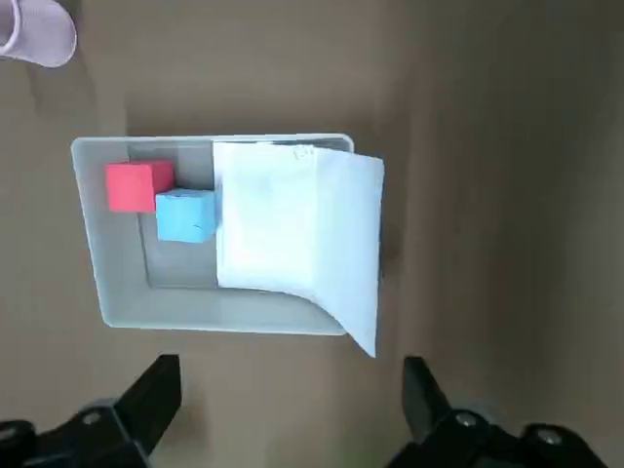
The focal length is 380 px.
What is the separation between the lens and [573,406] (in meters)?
0.582

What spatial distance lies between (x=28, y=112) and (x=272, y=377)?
0.530 m

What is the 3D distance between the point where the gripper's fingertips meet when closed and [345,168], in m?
0.302

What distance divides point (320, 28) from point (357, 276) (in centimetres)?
31.0

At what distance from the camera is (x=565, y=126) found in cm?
47.4

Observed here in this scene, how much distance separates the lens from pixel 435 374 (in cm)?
58.7

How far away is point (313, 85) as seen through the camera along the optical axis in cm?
48.7

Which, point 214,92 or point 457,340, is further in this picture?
point 457,340

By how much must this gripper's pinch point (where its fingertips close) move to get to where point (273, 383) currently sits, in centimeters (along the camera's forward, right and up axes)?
(46.0, -5.7, -18.5)

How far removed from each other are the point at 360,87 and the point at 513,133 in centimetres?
20.5

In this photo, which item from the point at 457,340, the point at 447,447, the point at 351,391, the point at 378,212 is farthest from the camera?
the point at 351,391

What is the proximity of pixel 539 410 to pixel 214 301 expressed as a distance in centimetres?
53.1

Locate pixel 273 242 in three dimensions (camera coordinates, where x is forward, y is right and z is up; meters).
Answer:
(0.548, -0.058, -0.004)

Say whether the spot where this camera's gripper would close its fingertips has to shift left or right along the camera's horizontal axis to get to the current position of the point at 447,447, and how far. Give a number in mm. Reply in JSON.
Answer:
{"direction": "right", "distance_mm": 38}

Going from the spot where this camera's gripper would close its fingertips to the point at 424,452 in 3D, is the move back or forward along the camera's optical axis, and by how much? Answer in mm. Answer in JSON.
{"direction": "back", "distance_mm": 79}

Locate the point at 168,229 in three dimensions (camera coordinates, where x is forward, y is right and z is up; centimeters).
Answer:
(49.1, -18.9, 1.3)

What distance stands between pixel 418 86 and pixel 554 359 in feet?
1.466

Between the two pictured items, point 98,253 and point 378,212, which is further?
point 98,253

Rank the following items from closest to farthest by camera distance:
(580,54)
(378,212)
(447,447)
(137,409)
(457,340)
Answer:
(447,447)
(137,409)
(378,212)
(580,54)
(457,340)

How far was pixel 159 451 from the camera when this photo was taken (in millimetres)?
676

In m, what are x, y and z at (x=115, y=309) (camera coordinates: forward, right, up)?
(0.508, -0.268, -0.095)

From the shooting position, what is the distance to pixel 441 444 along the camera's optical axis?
85mm

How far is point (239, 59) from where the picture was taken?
1.597ft

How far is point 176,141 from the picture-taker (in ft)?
1.706

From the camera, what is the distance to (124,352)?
0.623 m

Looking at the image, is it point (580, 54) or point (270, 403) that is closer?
point (580, 54)

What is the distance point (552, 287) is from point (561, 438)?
52.8cm
